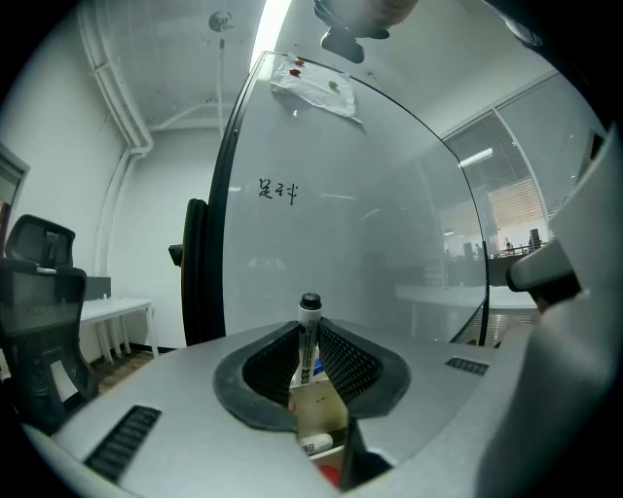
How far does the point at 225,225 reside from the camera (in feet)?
0.46

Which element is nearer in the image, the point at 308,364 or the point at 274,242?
the point at 308,364

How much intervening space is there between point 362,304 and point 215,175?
0.24 m

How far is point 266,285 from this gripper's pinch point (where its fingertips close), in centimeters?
6.7

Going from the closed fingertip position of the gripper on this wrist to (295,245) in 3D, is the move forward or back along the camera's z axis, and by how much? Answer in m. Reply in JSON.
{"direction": "forward", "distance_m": 0.055}

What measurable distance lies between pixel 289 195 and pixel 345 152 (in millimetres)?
138

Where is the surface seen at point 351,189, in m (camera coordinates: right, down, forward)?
(0.064, -0.092, 0.207)

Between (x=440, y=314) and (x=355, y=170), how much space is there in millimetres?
368

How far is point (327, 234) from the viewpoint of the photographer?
18.1 cm

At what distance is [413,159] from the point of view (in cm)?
31.1

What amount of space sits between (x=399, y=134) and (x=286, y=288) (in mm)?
489

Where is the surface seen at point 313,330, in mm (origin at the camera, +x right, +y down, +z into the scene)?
(3, 60, 101)

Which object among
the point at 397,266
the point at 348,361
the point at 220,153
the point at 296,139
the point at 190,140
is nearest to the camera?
the point at 348,361

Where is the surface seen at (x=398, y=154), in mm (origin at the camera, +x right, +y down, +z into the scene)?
(213, -230, 283)

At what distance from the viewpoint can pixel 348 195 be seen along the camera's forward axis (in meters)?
0.20

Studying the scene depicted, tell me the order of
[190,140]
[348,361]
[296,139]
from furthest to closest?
[190,140] → [296,139] → [348,361]

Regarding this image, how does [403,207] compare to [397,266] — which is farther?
[403,207]

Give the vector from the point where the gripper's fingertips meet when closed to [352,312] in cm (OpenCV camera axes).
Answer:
(4.8, 2.9, 6.8)

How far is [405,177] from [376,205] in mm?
148

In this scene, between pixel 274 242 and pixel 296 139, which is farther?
pixel 296 139

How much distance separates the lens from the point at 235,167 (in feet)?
0.50

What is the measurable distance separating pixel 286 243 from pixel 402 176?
0.968 ft

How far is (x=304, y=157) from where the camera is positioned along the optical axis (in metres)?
0.19

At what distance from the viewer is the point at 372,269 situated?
199 millimetres

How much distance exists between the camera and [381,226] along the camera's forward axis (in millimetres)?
218

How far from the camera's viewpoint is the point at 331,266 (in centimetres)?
17.7

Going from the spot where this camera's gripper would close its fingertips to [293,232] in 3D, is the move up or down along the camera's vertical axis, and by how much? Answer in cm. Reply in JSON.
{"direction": "up", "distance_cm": 7.3}
